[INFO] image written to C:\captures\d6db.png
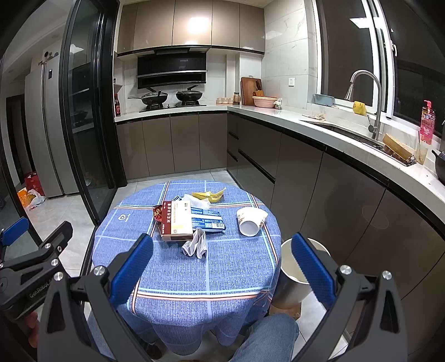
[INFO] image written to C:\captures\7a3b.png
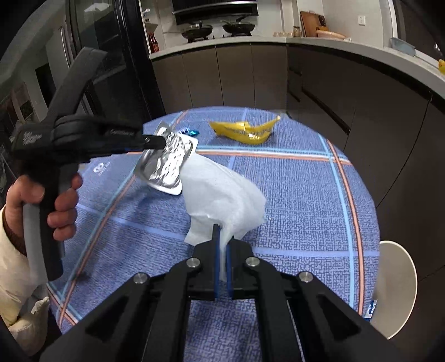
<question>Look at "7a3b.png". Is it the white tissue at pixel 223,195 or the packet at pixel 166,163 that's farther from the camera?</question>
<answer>The packet, by depth.</answer>
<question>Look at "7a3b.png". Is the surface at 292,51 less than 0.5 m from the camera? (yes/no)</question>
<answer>No.</answer>
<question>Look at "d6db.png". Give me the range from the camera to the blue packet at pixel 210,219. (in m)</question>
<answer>It's roughly 0.452 m from the lens.</answer>
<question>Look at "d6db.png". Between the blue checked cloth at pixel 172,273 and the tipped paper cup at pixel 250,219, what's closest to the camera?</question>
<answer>The blue checked cloth, I think.</answer>
